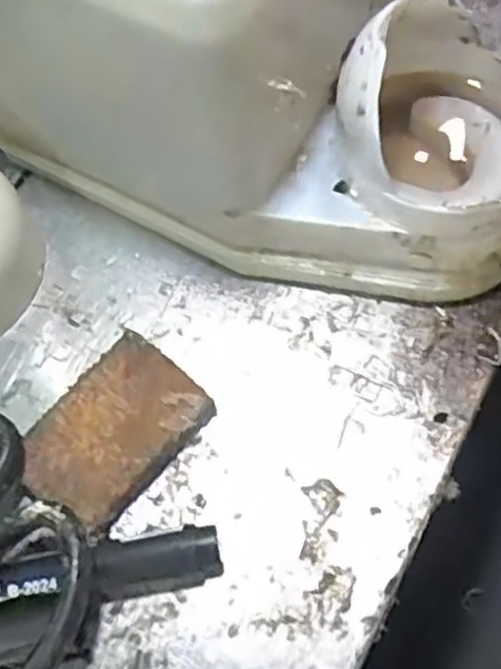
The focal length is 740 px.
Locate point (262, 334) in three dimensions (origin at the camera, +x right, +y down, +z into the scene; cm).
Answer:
(0.5, 0.0, 32.2)

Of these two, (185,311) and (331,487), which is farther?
(185,311)

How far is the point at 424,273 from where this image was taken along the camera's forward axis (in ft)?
1.004

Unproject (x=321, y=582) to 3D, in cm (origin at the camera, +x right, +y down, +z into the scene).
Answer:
(2.6, 8.8, 28.2)

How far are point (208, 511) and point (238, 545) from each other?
17 mm

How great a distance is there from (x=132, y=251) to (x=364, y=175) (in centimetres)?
12.3

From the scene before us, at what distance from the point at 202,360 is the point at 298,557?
0.087 metres

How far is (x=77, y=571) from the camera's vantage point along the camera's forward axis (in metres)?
0.256

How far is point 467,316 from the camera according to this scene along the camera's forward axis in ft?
1.041

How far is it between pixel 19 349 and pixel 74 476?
68mm

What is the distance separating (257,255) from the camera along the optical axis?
1.041ft

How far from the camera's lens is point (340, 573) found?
28.3 centimetres

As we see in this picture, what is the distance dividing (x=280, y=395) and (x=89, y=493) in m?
0.082

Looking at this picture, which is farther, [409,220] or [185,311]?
[185,311]

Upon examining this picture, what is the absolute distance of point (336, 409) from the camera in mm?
305

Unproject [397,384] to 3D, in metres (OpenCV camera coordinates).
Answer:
(0.060, 0.020, 0.309)

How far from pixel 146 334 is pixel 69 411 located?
0.154 feet

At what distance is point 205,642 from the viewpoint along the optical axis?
10.92 inches

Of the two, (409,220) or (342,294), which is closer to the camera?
(409,220)

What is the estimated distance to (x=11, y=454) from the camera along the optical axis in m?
0.286

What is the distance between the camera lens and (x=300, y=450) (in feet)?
0.985
